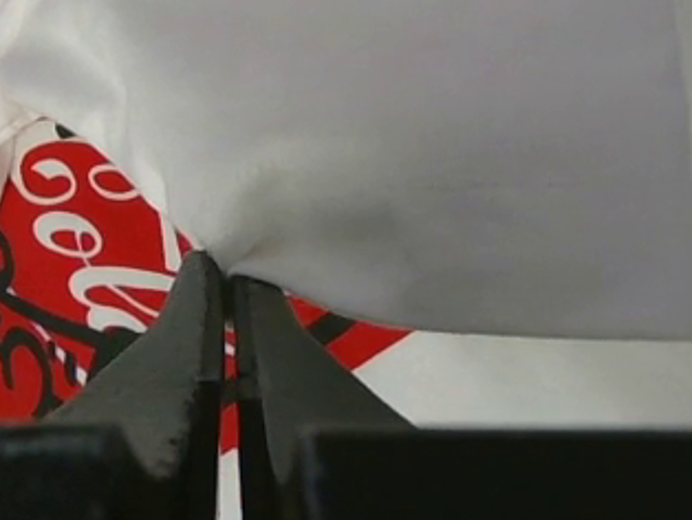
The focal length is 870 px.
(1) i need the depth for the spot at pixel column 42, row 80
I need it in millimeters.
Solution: Approx. 267 millimeters.
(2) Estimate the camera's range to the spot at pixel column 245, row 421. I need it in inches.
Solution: Approx. 3.2 inches.
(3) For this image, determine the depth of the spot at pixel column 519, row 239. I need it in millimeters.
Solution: Approx. 193 millimeters.
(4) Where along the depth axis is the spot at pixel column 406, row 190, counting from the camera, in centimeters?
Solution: Approx. 20.5 centimeters.
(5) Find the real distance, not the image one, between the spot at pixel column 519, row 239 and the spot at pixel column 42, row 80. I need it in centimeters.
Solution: Approx. 16.3 centimeters.
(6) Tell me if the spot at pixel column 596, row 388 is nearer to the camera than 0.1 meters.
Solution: No.
